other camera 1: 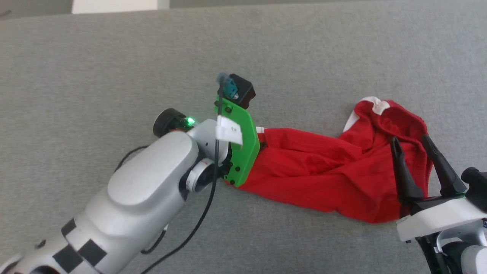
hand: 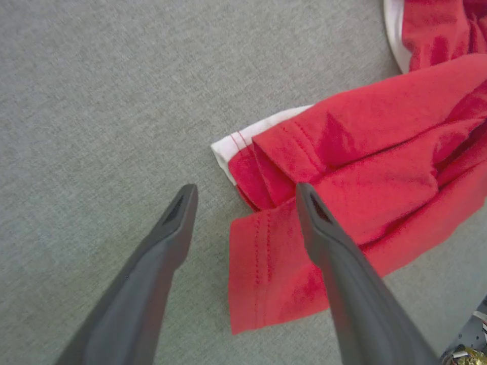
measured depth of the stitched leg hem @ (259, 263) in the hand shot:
13 cm
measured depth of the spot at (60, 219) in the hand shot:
12 cm
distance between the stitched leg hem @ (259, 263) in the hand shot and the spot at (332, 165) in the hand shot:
6 cm
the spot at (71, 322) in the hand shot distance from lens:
12 cm
